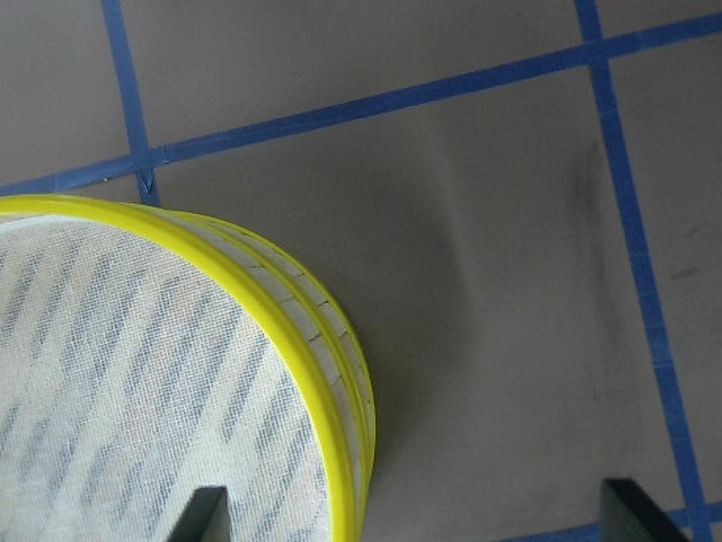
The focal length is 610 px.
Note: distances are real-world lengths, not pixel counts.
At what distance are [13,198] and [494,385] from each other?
22.6 centimetres

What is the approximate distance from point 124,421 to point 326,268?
0.123 metres

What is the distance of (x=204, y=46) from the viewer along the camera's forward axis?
0.320 m

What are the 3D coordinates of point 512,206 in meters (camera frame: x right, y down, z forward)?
(0.077, -0.032, 0.305)

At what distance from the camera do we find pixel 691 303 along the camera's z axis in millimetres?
297

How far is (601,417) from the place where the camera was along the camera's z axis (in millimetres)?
302

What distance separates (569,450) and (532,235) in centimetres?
11.0

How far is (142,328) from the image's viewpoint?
23.6cm

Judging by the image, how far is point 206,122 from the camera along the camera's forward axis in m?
0.320

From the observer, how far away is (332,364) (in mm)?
225

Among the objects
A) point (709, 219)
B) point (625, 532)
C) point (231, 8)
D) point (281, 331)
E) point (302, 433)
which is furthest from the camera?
point (231, 8)

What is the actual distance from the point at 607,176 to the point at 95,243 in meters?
0.237

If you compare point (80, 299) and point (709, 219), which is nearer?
point (80, 299)

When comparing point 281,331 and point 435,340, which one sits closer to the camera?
point 281,331

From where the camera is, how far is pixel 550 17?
30.2 centimetres

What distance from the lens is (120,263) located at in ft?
0.770

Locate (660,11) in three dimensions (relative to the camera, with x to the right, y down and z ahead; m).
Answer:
(0.148, -0.129, 0.296)

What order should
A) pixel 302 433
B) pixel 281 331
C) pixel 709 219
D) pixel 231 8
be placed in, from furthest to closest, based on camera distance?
1. pixel 231 8
2. pixel 709 219
3. pixel 302 433
4. pixel 281 331

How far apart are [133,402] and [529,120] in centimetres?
22.5

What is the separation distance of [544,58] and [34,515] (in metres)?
0.306

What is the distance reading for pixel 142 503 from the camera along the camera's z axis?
0.779 ft

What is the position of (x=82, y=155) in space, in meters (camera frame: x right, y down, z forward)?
(-0.150, -0.062, 0.327)

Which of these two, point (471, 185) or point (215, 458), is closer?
point (215, 458)
